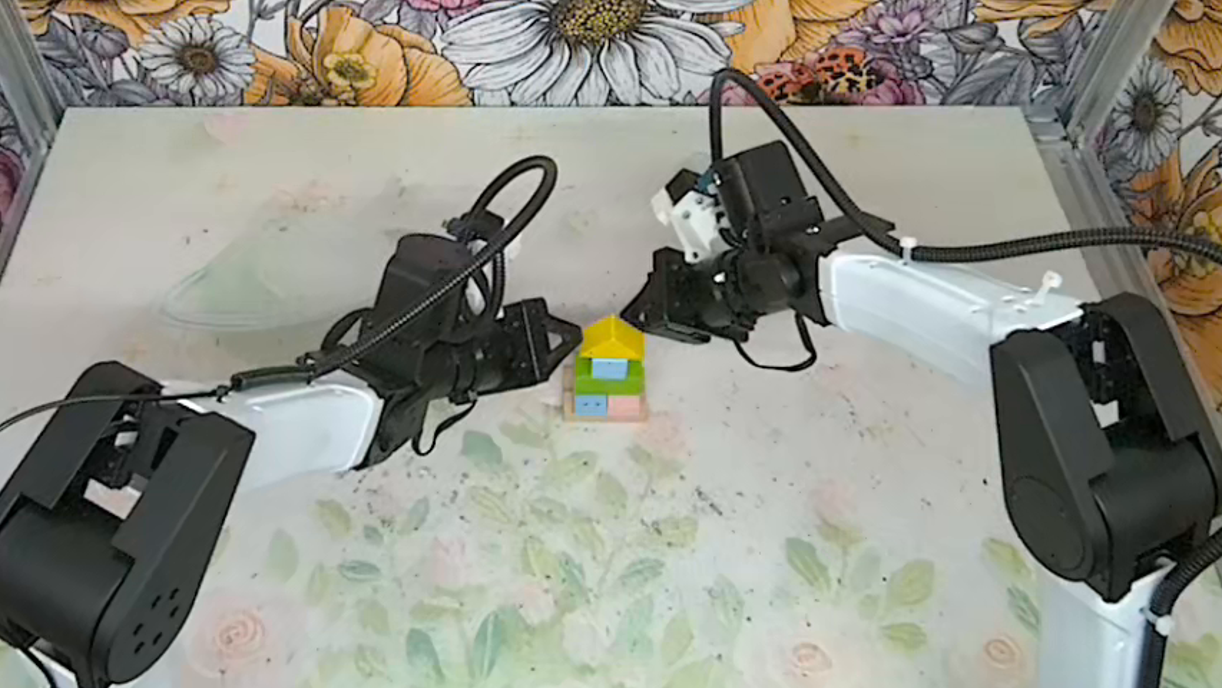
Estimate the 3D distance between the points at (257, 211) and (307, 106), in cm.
17.2
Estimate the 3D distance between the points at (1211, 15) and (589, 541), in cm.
78.7
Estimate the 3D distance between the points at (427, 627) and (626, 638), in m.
0.16
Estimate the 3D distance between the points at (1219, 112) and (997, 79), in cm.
24.4
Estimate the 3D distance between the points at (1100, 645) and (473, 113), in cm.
85.2
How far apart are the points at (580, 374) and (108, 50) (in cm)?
64.6
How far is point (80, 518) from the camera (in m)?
0.51
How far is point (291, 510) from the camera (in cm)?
93.0
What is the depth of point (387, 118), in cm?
125.9
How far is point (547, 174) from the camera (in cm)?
75.9
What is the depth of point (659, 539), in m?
0.92
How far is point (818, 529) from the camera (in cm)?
92.6
